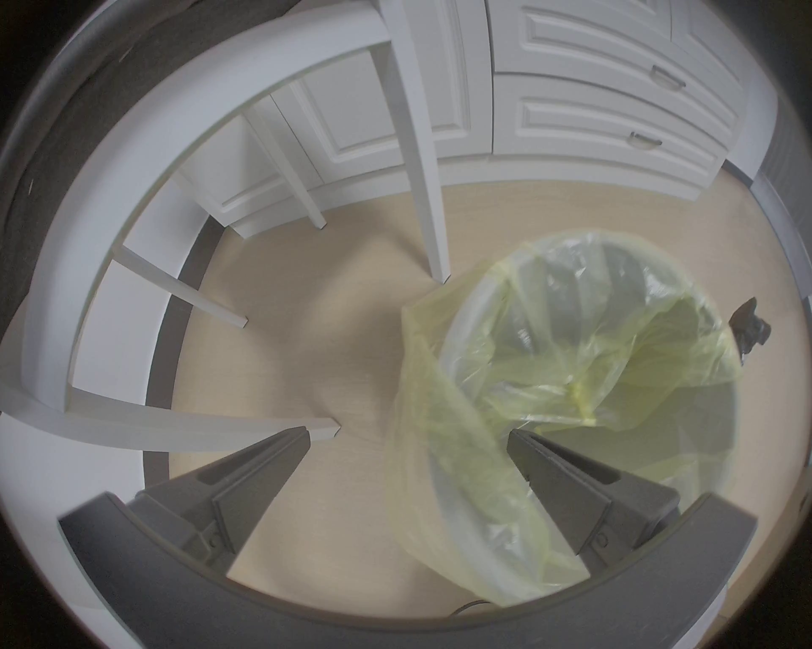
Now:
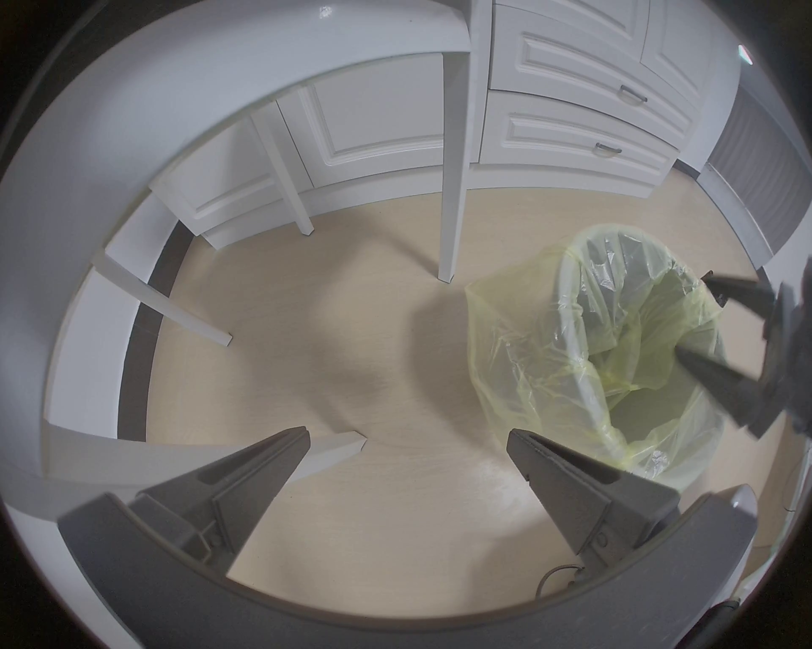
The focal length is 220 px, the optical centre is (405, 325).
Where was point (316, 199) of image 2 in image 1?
[327, 194]
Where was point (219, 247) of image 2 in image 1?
[246, 236]
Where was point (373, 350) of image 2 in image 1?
[358, 345]
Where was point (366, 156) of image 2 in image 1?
[370, 151]
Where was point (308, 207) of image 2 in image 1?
[319, 202]
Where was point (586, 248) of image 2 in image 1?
[531, 264]
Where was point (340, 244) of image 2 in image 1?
[346, 239]
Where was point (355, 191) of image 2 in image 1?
[365, 185]
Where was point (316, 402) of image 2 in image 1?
[305, 387]
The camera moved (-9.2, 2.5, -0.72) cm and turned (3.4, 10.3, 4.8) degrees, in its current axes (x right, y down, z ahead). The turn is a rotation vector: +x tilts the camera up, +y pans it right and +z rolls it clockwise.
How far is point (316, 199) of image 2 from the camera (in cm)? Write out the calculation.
Match in image 1: (327, 194)
Lens distortion: too large to triangulate
Depth by eye ≈ 48.5 cm
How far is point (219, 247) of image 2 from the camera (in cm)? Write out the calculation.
Match in image 1: (246, 236)
Lens distortion: too large to triangulate
Depth by eye ≈ 53.6 cm
